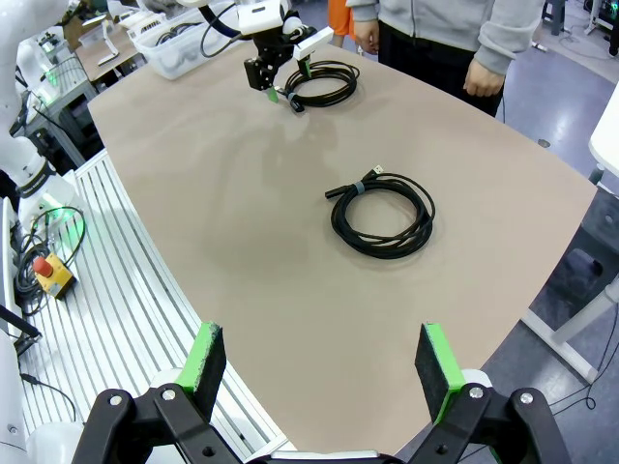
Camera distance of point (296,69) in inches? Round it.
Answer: The depth is 29 in.
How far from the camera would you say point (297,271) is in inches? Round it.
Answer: Close to 18 in.
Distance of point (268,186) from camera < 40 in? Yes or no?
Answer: yes
